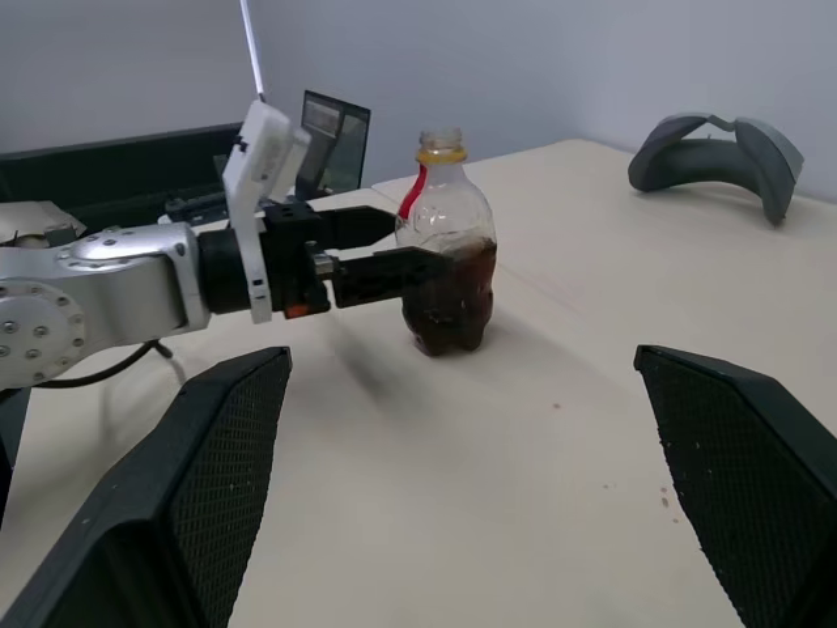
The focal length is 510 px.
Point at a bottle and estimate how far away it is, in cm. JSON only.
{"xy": [446, 219], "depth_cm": 30.7}
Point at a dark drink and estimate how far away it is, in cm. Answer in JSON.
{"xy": [449, 308], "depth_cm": 34.0}
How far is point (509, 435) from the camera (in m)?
0.295
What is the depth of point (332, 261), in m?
0.278
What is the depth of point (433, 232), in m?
0.310
